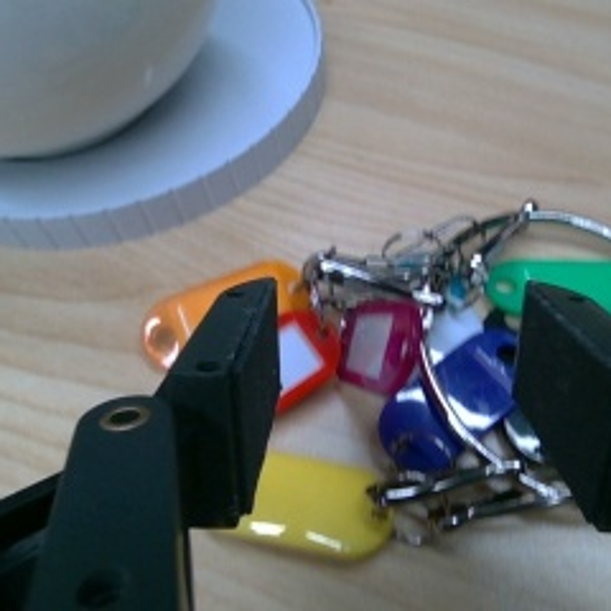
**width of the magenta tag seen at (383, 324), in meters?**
0.021 m

